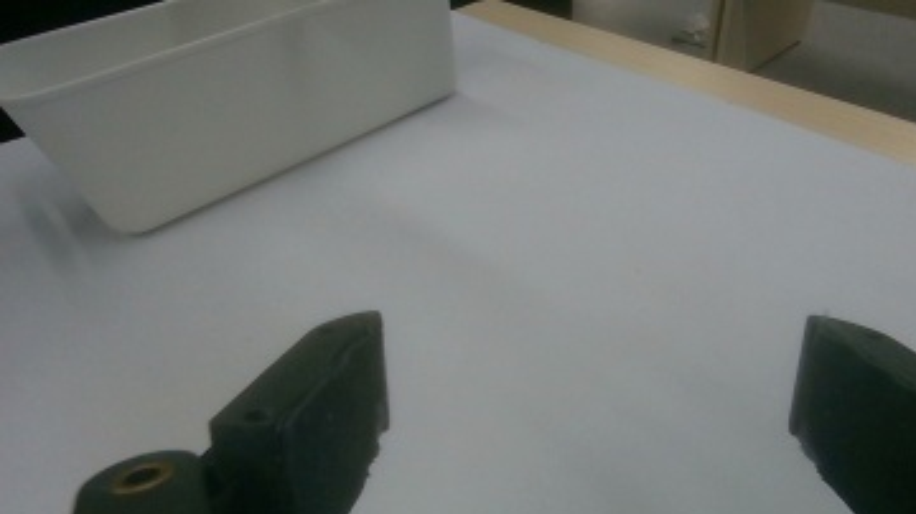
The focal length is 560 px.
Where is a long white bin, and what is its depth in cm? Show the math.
Location: (181, 95)
Edge pixels: (39, 147), (450, 38)
Span in the image = √((450 - 39)² + (147 - 38)²) = 425 px
Actual span ≈ 25.9 cm
Depth = focal length · actual span / span in the image = 560 · 25.9 / 425 = 34.1 cm
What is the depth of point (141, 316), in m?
0.293
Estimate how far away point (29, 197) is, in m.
0.384
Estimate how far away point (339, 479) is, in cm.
7.7
